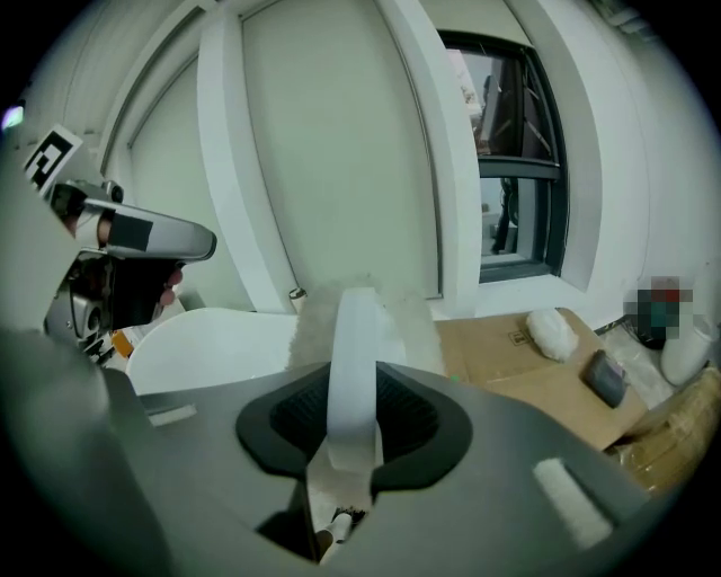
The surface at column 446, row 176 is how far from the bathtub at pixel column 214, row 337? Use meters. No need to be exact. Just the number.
1.48
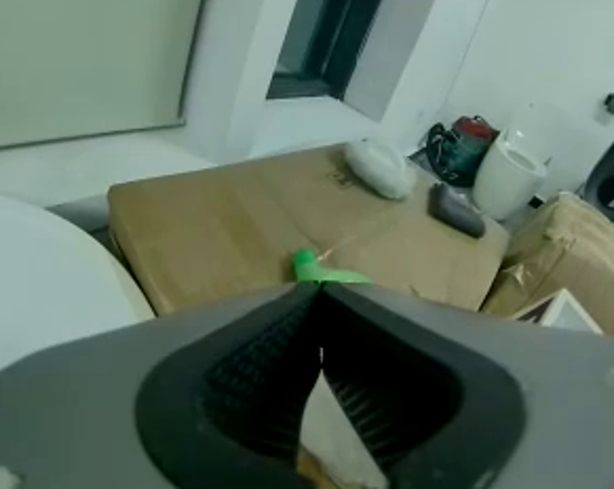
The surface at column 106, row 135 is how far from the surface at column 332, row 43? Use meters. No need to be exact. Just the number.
1.07
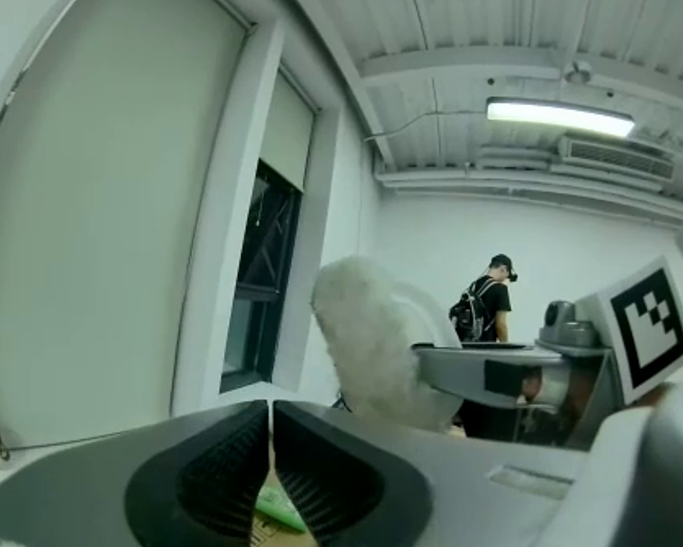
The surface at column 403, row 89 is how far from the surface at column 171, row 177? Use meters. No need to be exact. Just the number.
1.98
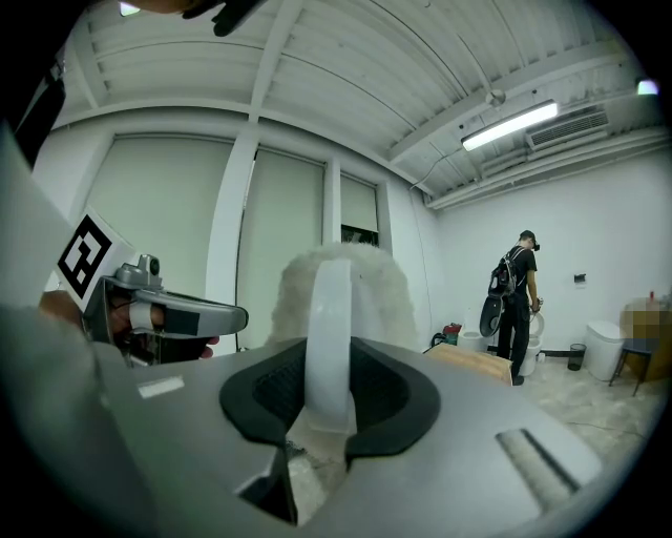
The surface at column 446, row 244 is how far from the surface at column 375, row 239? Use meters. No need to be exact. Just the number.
1.56
